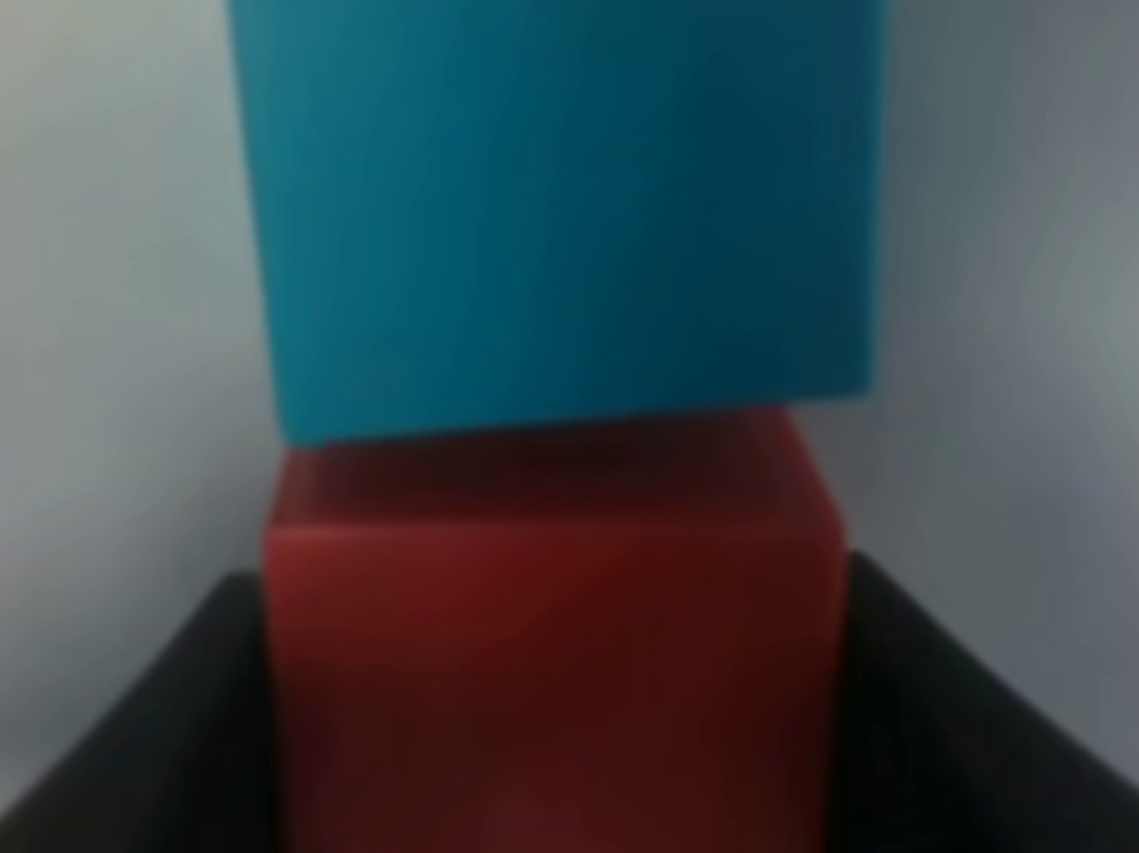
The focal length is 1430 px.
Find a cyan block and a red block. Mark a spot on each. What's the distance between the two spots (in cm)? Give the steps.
Cyan block: at (558, 36), depth ≈ 9.2 cm
Red block: at (558, 639), depth ≈ 10.6 cm
Gap across the image ≈ 4.2 cm
Depth gap = 10.6 − 9.2 = 1.4 cm
Straight-line distance = √(gap across the image² + depth gap²) = √(4.2² + 1.4²) = 4.4 cm
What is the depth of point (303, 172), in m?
0.093
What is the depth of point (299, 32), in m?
0.090
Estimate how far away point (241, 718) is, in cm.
10.2
